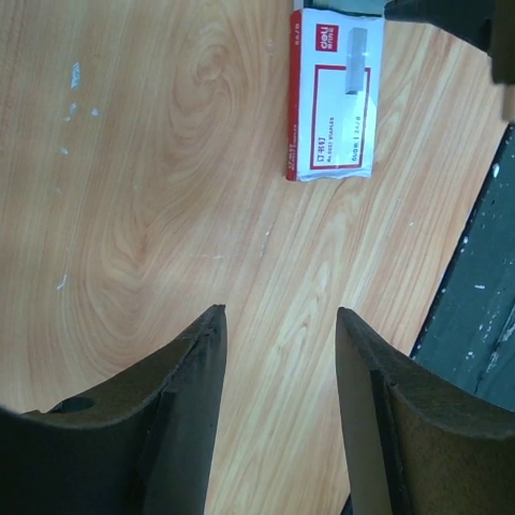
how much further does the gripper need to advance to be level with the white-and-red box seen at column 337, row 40 ~10.7 cm.
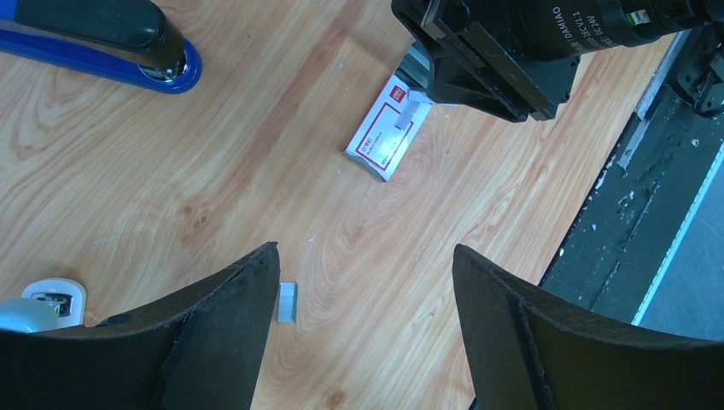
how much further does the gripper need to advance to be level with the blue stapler ~9.0 cm.
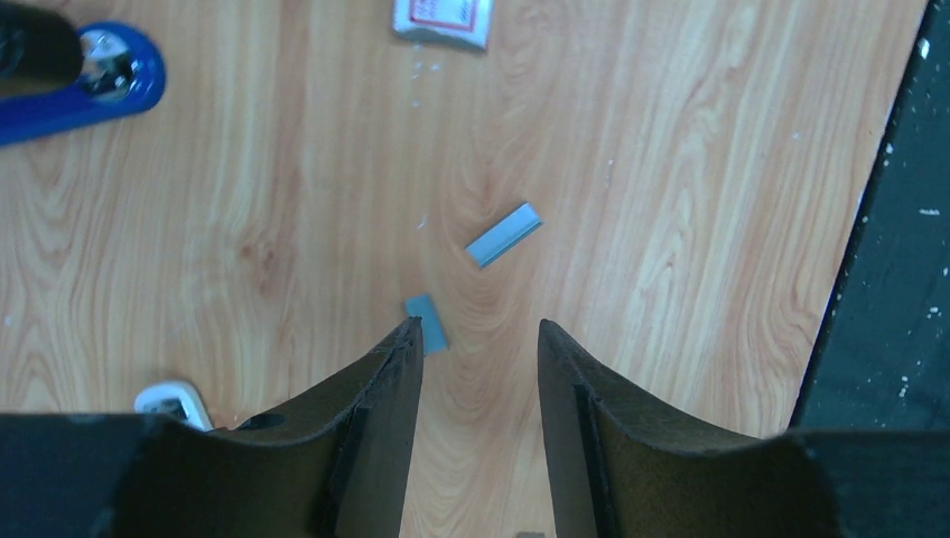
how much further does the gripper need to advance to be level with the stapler ~8.4 cm.
